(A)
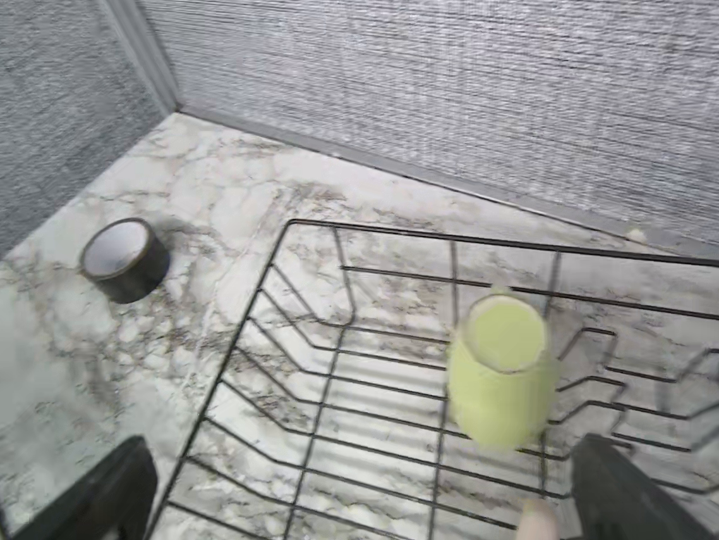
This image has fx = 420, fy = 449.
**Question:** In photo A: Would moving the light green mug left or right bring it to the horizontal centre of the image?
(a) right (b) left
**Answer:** b

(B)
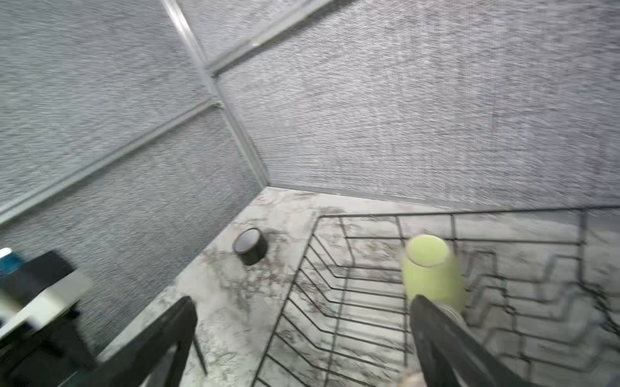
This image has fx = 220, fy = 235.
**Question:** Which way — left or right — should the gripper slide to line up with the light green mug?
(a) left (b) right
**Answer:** b

